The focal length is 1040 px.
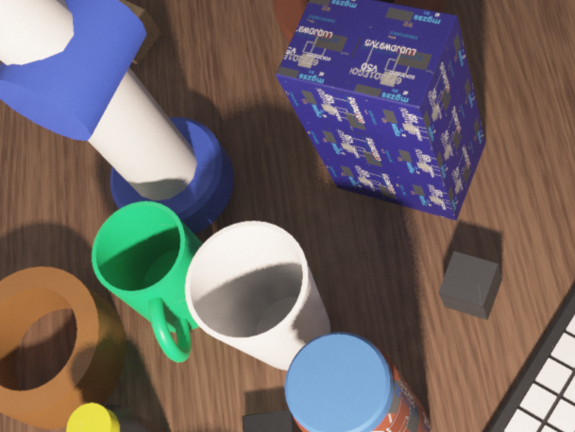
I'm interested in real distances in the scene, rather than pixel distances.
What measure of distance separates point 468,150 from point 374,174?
0.215 feet

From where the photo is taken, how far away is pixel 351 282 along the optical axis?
73.4 centimetres

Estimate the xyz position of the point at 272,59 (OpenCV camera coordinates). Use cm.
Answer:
(-1.2, -12.5, 82.7)

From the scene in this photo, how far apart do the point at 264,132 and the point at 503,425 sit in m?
0.288

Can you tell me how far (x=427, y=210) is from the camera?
73.3 cm

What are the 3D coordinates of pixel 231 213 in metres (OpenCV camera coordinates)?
(-0.042, -0.002, 0.782)

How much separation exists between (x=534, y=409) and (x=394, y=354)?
0.102 m

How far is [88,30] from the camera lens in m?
0.606

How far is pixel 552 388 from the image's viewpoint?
2.139 feet

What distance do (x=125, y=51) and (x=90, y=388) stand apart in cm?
24.6

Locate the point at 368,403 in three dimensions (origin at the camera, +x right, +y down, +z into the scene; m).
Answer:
(0.043, 0.100, 0.558)

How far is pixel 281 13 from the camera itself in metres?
0.798

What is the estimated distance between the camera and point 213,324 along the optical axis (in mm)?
656

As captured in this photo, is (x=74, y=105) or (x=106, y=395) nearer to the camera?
(x=74, y=105)

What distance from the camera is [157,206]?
0.703 meters

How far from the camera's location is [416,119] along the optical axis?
600mm

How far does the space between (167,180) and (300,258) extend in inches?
5.98

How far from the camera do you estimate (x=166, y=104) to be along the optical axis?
837 millimetres

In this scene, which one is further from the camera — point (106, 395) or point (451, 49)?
point (106, 395)

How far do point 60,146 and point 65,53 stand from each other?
0.850 feet
